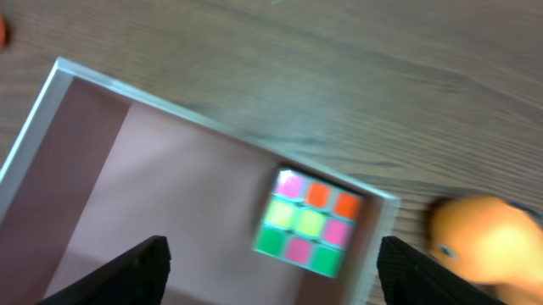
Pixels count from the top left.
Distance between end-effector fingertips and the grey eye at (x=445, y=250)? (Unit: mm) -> Approximately 185 mm
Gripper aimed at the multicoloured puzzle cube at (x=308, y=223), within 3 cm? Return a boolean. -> False
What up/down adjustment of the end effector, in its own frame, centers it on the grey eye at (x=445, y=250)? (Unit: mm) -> Down by 86 mm
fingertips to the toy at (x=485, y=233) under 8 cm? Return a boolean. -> False
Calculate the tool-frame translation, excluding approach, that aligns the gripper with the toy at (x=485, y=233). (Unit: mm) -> Right by 153 mm / down by 61 mm
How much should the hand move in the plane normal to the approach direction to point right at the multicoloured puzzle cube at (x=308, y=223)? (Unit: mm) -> Right by 25 mm / down by 44 mm
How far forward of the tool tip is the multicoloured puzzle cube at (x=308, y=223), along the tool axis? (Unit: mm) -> Approximately 70 mm
